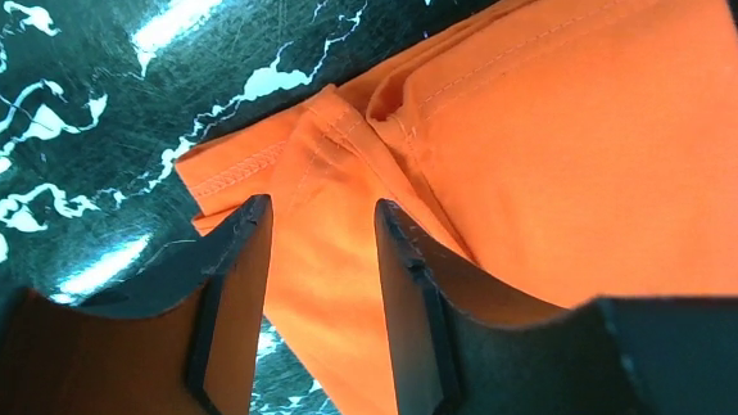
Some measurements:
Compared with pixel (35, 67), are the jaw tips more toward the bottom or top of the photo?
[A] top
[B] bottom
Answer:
[B]
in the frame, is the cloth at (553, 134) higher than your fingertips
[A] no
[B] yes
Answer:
[B]
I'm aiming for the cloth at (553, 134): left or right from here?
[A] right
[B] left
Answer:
[A]
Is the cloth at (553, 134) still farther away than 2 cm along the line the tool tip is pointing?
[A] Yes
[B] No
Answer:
[A]
